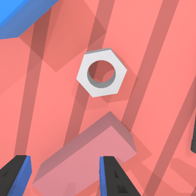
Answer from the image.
the block at (84, 158) depth from viewpoint	0.158 m
the point at (150, 159) observed depth	0.190 m
distance camera to the point at (147, 5)	0.148 m
